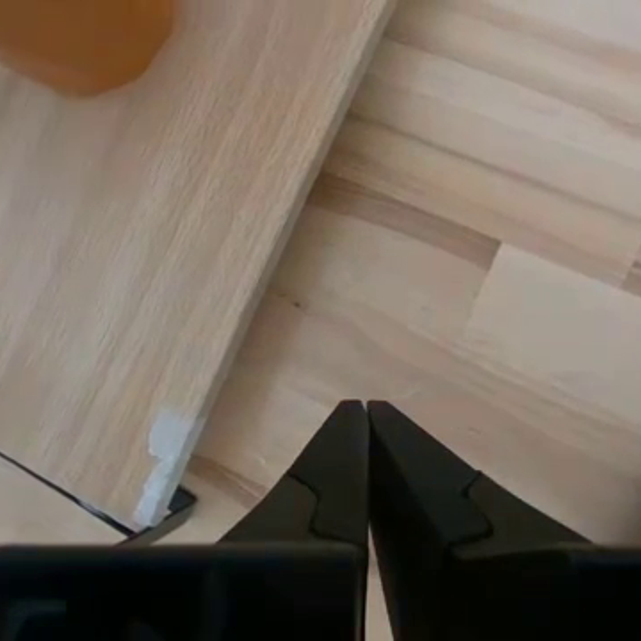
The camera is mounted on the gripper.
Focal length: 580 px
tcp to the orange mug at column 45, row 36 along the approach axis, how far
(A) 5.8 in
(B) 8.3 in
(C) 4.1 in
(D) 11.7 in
C
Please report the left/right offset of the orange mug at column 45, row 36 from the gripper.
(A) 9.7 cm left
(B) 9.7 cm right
A
